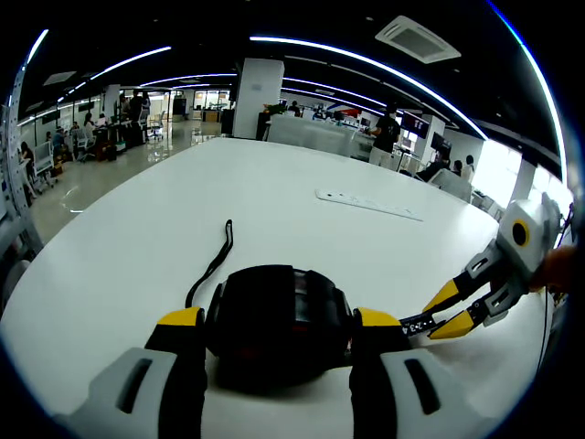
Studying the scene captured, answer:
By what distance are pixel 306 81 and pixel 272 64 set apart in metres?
1.349

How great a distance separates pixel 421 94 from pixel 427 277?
6052 millimetres

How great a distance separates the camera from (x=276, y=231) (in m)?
0.271

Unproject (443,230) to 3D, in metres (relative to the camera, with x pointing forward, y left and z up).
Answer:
(0.397, -0.431, -0.022)

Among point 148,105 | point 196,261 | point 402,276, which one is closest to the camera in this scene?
point 196,261

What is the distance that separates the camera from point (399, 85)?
3.607m

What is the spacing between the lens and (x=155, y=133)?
3.951 metres

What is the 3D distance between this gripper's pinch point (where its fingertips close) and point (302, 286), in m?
0.040

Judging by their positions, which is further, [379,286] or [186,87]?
[186,87]

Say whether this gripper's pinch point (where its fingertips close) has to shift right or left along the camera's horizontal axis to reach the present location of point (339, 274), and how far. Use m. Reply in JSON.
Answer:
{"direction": "right", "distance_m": 0.060}

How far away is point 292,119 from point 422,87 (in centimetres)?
433.7

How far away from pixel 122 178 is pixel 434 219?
3041 mm

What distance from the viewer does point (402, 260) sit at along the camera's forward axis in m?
0.260

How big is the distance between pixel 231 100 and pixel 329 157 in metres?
5.160

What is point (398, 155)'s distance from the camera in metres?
2.958

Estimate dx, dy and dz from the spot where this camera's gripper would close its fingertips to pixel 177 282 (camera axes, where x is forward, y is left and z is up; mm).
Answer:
(52, 113, -3)

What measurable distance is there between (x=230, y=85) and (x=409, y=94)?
5316 mm

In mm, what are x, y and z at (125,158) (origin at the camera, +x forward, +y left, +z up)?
(2581, 3049, 1203)

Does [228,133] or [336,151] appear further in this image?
[228,133]

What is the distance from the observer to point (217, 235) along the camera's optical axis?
24.2 cm

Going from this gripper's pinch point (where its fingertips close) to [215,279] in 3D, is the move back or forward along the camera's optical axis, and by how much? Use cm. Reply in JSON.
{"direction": "forward", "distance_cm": 6.7}

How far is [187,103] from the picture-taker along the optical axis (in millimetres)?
4681

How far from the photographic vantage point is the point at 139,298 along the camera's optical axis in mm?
136

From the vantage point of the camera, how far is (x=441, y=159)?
2.319 metres

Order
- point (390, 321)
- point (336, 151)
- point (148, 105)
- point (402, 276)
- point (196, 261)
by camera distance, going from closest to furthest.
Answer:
point (390, 321), point (196, 261), point (402, 276), point (336, 151), point (148, 105)

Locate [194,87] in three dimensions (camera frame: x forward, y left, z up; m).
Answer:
(4.504, 2.900, 4.256)
